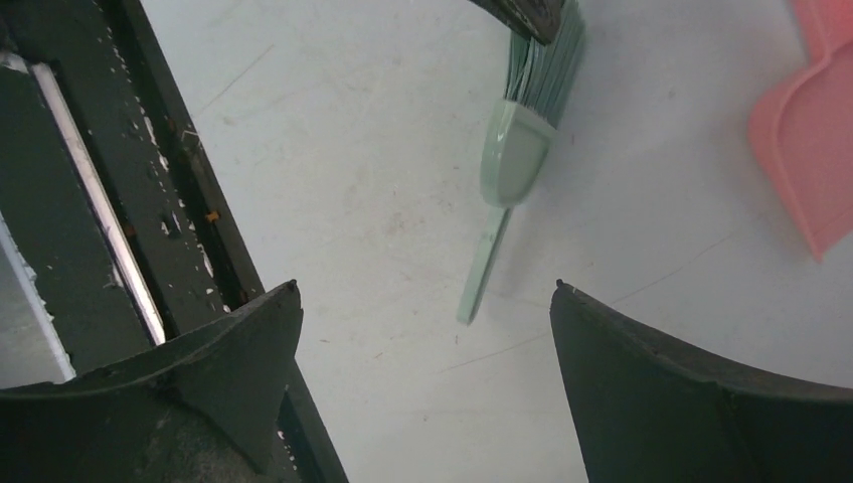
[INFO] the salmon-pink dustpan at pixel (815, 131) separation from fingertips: 0.330 metres
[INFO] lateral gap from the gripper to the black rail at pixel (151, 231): 0.195 metres to the left
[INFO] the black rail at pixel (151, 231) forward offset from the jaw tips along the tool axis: 0.116 metres
